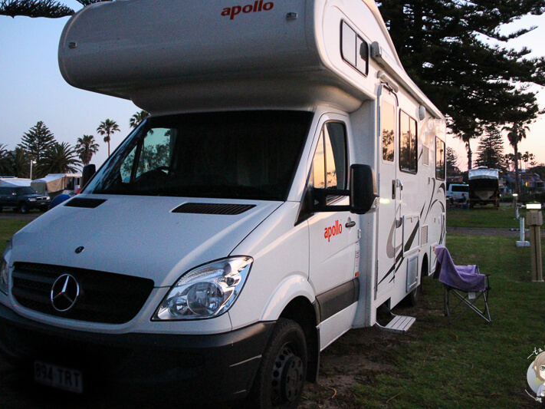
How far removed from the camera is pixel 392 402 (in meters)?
4.04

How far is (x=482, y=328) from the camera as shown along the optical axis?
6237mm

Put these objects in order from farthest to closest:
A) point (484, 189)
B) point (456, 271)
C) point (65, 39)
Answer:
point (484, 189) > point (456, 271) > point (65, 39)

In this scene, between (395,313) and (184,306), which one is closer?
(184,306)

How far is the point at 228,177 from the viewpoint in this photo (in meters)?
3.89

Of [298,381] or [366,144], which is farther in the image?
[366,144]

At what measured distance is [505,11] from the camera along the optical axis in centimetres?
1919

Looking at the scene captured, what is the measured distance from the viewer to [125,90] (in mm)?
4548

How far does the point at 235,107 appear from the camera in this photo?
4.26m

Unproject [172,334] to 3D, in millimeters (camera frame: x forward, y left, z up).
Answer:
(2775, 535, -694)

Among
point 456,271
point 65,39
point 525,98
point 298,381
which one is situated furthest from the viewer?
point 525,98

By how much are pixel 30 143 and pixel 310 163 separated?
84772 millimetres

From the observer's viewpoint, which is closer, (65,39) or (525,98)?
(65,39)

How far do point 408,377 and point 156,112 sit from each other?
3.25 metres

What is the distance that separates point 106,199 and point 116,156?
781 mm

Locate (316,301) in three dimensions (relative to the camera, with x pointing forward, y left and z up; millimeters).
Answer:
(3781, -318, -702)

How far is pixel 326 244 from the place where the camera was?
402 cm

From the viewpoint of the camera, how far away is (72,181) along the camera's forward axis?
43.4 metres

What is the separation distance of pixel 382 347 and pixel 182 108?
10.4 feet

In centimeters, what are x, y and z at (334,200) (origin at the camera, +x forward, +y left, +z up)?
(416, -50, 3)

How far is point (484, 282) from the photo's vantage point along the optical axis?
6.36 metres

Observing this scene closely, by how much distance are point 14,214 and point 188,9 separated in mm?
31356

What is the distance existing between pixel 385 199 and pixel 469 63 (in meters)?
17.1
